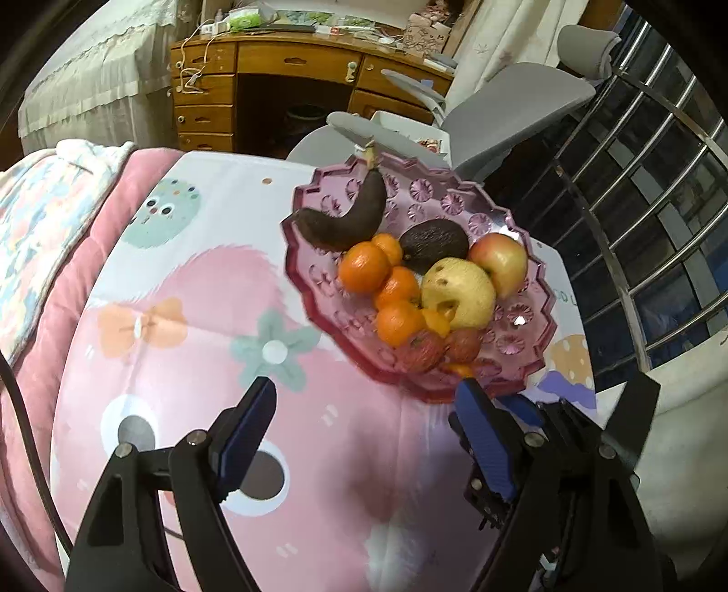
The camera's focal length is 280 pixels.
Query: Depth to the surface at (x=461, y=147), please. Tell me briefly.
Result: About 56.2 cm.
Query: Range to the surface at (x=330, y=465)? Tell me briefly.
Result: 19.6 cm, roughly.
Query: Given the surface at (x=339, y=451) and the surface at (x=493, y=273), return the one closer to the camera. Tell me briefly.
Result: The surface at (x=339, y=451), it seems.
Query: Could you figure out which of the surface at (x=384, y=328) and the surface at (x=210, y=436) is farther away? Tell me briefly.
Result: The surface at (x=384, y=328) lies farther out.
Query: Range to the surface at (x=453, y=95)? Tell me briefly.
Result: The surface at (x=453, y=95) sits about 70.2 cm away.
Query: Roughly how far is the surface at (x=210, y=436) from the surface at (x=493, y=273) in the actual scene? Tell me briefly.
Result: Estimated: 25.6 cm.
